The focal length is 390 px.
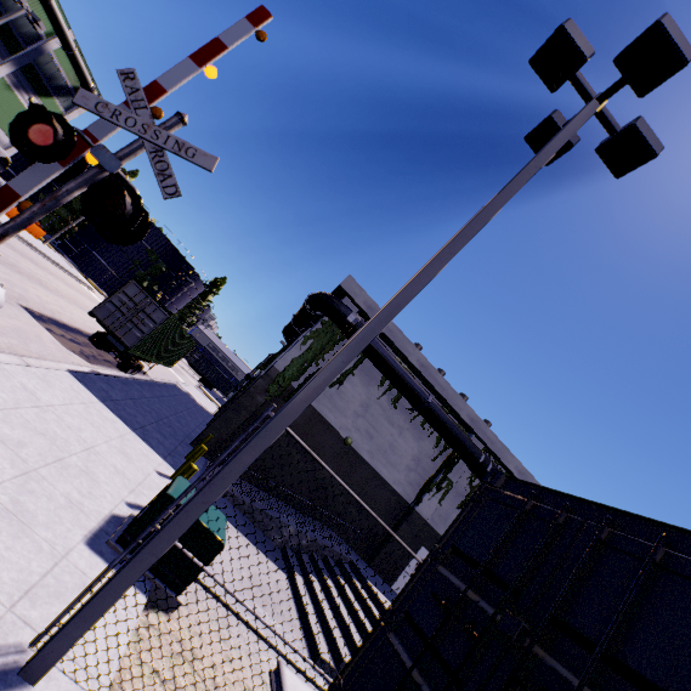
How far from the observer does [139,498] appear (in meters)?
8.18

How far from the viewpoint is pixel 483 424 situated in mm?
20333

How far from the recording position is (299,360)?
18.5 metres

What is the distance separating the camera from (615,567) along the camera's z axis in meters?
2.44

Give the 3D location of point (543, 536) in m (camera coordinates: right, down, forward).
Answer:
(1.54, 1.48, 2.95)

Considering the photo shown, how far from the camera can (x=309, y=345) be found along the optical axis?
61.7 ft

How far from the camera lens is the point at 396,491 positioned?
19.7 metres

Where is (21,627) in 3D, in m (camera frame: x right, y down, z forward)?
(-3.04, 2.65, 3.71)

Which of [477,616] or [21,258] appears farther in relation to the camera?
[21,258]

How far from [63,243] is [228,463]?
71.1m

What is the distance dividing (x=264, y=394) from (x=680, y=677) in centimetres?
1702

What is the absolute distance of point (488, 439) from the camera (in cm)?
2032

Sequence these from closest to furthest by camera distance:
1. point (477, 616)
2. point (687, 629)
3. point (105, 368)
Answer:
point (687, 629) < point (477, 616) < point (105, 368)

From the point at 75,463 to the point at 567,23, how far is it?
35.3ft

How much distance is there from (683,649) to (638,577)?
1.23ft

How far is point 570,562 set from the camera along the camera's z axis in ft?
8.79

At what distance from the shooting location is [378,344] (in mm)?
18589

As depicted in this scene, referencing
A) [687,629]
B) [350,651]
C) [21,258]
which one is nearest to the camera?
[687,629]

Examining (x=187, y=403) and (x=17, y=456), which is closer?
(x=17, y=456)

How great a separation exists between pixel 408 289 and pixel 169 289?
6593 centimetres

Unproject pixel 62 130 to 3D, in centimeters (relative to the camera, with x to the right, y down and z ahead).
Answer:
(-375, -285, 530)

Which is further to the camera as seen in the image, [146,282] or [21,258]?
[146,282]

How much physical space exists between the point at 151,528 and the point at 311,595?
31.0 feet
